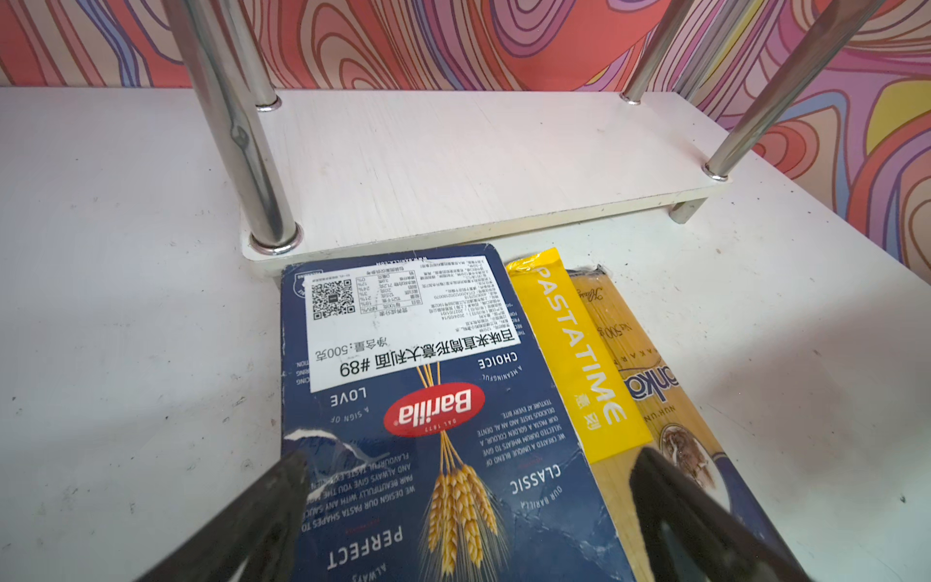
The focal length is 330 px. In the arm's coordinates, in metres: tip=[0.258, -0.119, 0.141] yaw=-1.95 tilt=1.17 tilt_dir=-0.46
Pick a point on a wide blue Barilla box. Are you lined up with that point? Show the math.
Wide blue Barilla box: at (454, 428)
Going straight down, the gripper lands at: (439, 503)
Offset right in the image ~ 0.006 m
Offset up in the image ~ 0.029 m
Image right, in the arm's axes = (cos(yaw), sin(yaw)) = (cos(-1.95), sin(-1.95)) = (-0.370, -0.929)
Image up, in the arm's axes = (-sin(yaw), cos(yaw)) = (0.929, -0.370)
Move = offset right * image right + offset up * image up = 0.006 * (-0.370, -0.929) + 0.029 * (0.929, -0.370) = (0.025, -0.016) m
Goal = tip + move = (0.258, -0.119) + (0.025, -0.016) = (0.283, -0.135) m
Distance to move = sqrt(0.025**2 + (-0.016)**2) = 0.030 m
Lined up (within 0.02 m)? 0.030 >= 0.02, so no
